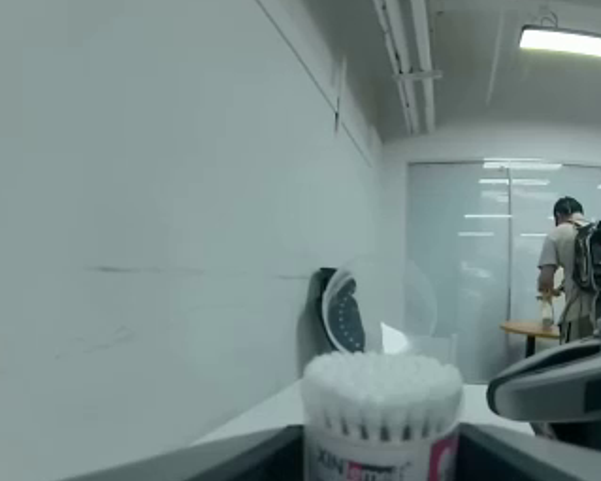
### Depth of the spot at (228, 334) from the viewer in m? No need to be exact.
Roughly 0.9 m

### between the spot at (219, 332) and the spot at (453, 214) which is further from camera
The spot at (453, 214)

### How distant is the spot at (219, 332) from the spot at (543, 83) in m? No need to be exact.
Roughly 3.7 m

